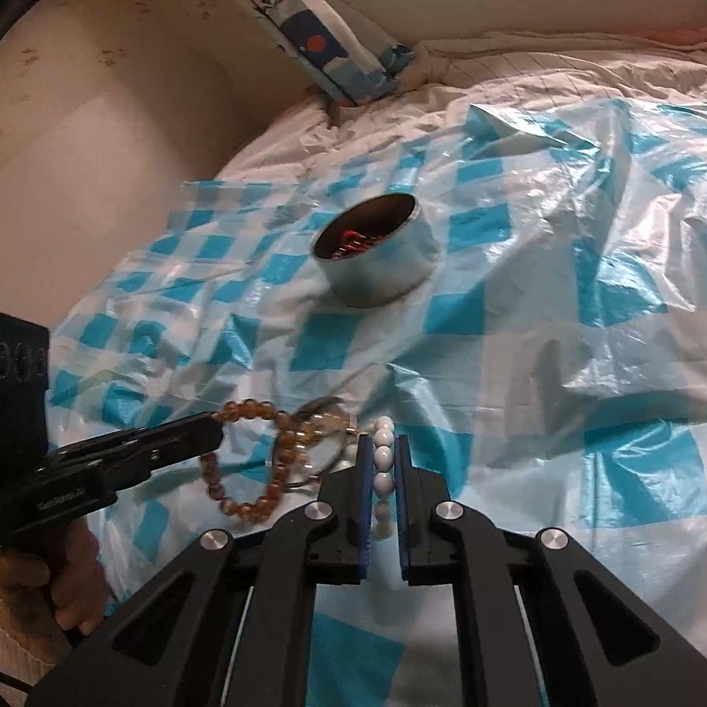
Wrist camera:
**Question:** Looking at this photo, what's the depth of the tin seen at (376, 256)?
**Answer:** 228 mm.

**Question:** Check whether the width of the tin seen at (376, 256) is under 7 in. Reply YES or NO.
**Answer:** YES.

